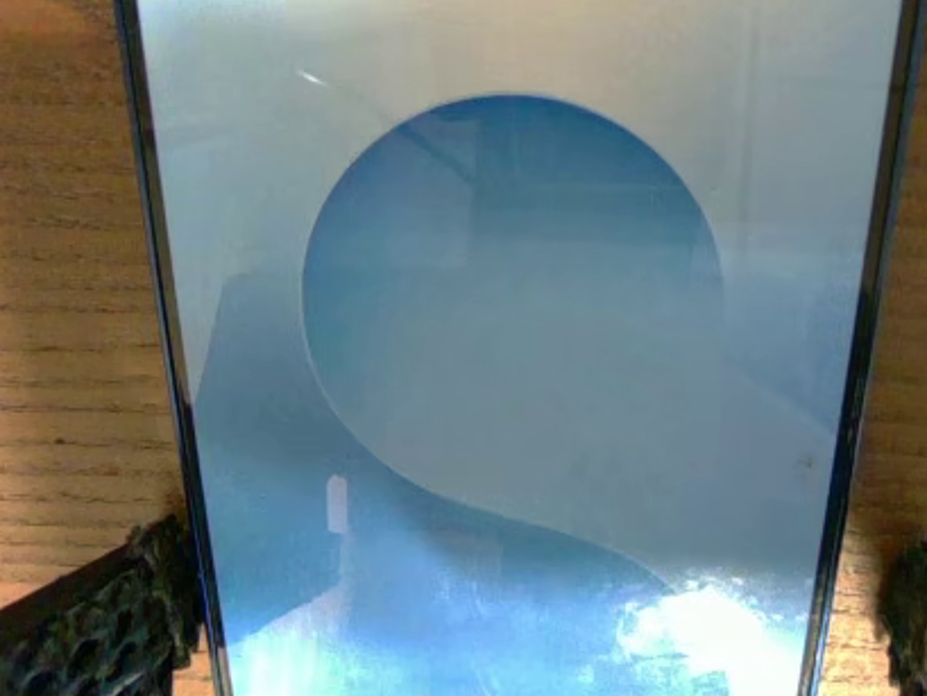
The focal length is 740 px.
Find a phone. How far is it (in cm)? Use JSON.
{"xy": [522, 132], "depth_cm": 7.1}
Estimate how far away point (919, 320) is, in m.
0.087
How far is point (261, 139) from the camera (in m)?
0.072
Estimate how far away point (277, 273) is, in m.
0.076
